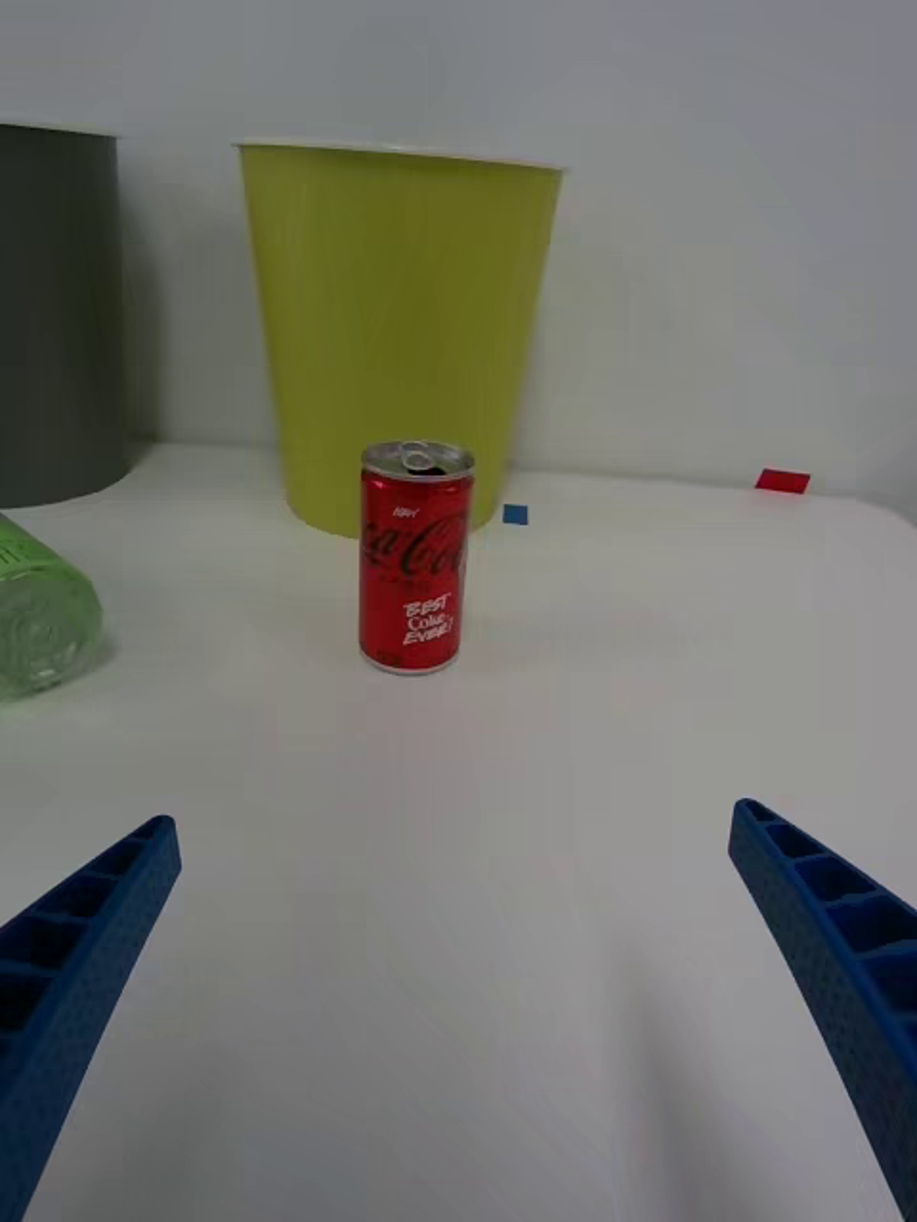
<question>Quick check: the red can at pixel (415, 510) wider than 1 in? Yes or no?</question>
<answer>Yes</answer>
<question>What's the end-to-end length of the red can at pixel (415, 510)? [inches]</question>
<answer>4.4 in</answer>
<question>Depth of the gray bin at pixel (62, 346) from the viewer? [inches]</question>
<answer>19.3 in</answer>
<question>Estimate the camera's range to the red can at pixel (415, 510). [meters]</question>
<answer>0.326 m</answer>
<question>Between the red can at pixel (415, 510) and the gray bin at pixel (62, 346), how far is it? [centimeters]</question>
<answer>32.1 cm</answer>
